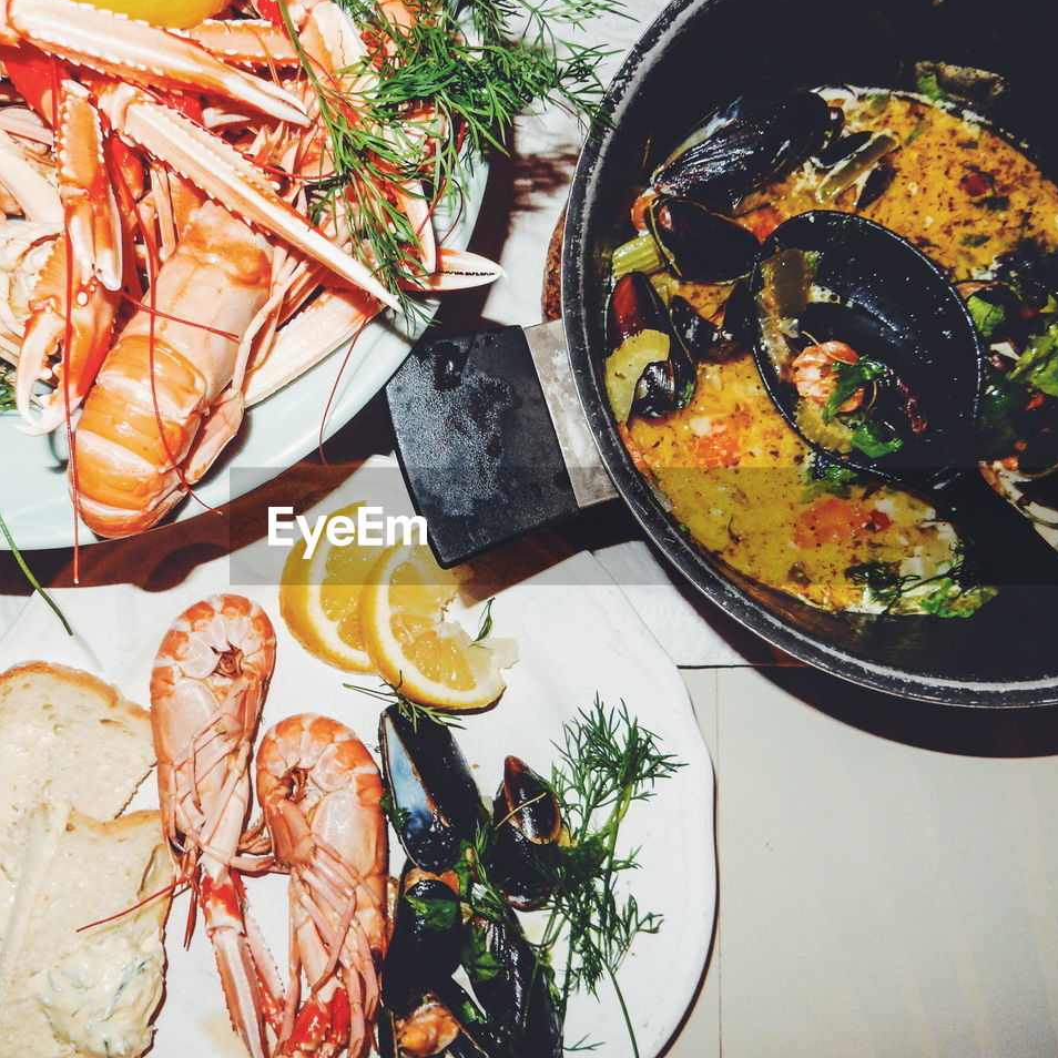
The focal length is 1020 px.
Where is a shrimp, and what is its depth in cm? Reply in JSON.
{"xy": [173, 377], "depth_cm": 28.0}
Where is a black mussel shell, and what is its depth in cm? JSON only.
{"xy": [748, 153], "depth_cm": 33.8}
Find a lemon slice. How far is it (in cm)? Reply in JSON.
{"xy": [327, 597], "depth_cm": 35.0}
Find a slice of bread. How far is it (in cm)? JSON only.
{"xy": [8, 793], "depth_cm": 35.8}
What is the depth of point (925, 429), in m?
0.343
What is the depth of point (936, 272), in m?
0.344
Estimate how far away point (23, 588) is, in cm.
36.3
